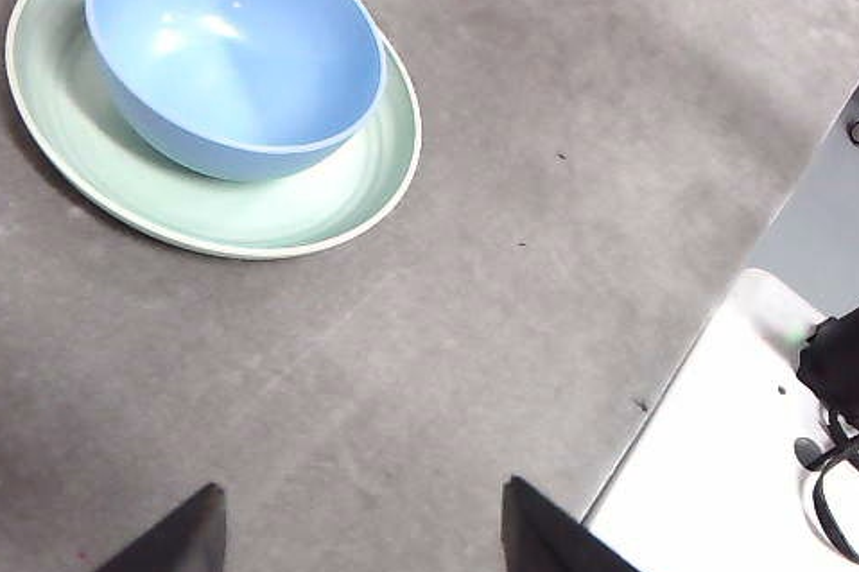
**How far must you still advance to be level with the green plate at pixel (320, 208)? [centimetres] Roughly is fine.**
About 29cm, forward only.

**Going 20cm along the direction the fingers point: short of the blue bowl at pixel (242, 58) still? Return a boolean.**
true

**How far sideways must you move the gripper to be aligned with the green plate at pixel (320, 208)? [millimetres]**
Should be 24mm left.

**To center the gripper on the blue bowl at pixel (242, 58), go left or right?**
Easy: left.

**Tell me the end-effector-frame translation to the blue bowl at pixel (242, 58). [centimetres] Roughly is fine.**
It's 7cm left, 5cm up and 34cm forward in the gripper's frame.

